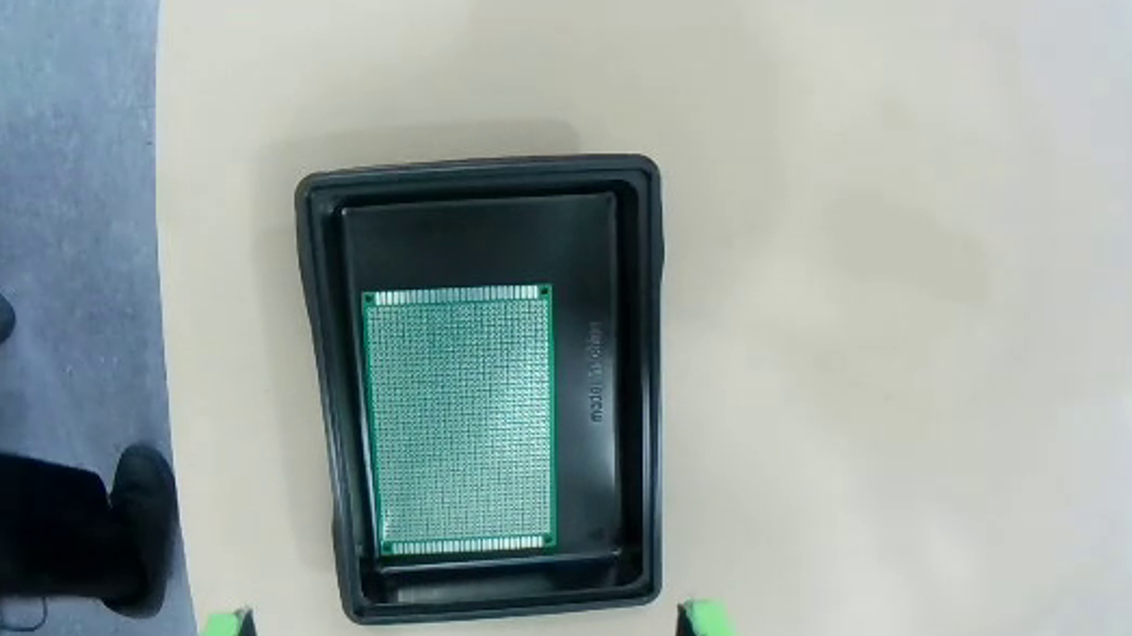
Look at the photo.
Input: How far into the scene is the tray, counting from the camera?
Output: ~12.2 inches
Input: The tray width?
Output: ~5.2 inches
